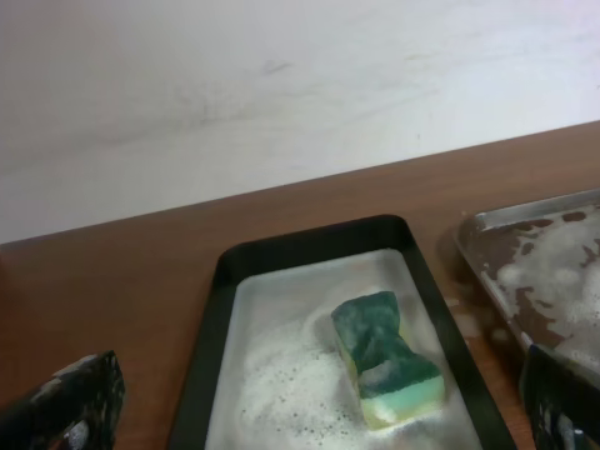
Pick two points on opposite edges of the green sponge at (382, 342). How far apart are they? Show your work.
Physical span ≈ 9.2 cm
Edges: (365, 297), (411, 417)
Span in pixels = √((411 − 365)² + (417 − 297)²) = 129 px
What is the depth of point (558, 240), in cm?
37.9
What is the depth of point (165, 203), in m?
0.637
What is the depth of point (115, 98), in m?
0.557
